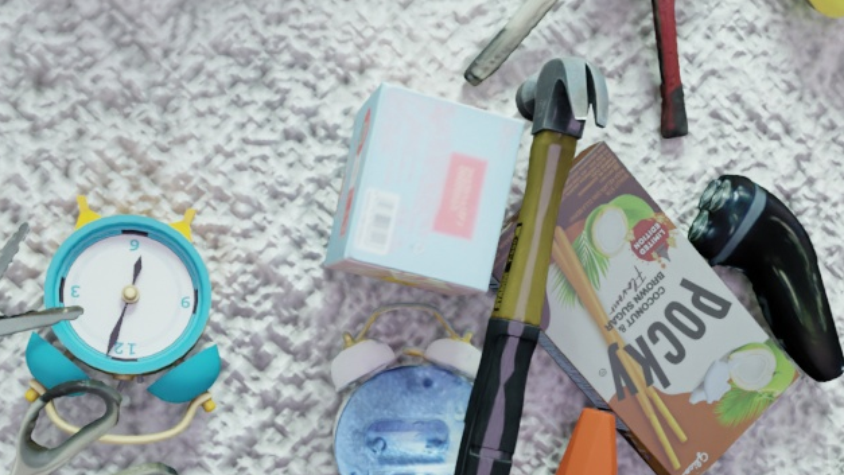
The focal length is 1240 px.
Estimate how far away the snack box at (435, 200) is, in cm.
66.4
